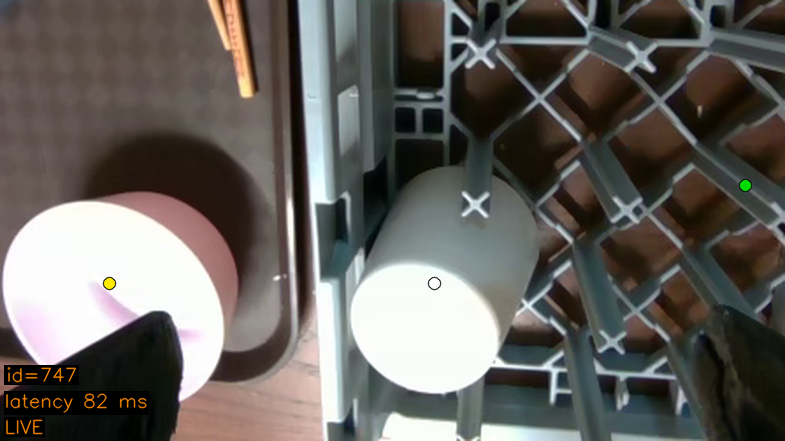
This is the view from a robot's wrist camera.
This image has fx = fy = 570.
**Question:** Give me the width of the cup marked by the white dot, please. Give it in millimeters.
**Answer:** 63

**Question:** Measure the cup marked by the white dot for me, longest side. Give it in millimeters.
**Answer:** 90

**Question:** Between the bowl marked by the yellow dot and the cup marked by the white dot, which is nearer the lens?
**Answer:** cup

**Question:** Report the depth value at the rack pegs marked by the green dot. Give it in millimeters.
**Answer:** 235

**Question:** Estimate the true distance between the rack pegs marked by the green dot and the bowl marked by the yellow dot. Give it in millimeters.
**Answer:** 337

